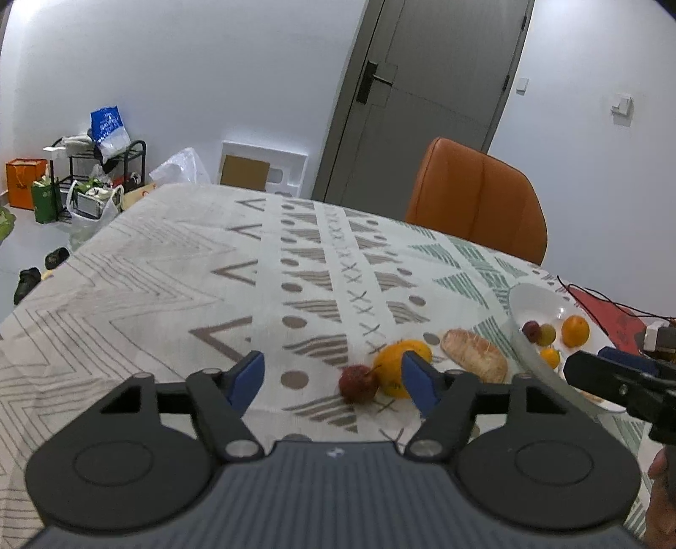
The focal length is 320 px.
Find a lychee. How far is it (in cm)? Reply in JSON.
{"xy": [358, 382], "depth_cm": 19.1}
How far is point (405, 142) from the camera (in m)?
1.529
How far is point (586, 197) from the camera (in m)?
0.870
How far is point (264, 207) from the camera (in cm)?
40.6
